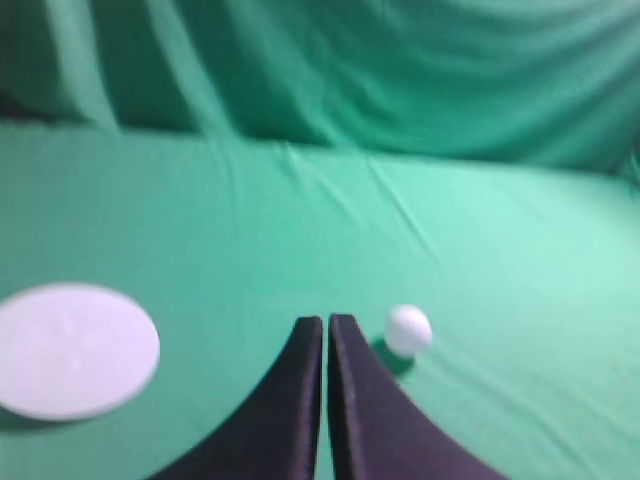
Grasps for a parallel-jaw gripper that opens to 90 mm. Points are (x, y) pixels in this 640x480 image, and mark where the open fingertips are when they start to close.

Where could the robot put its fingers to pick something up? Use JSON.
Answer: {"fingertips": [[366, 332], [438, 352]]}

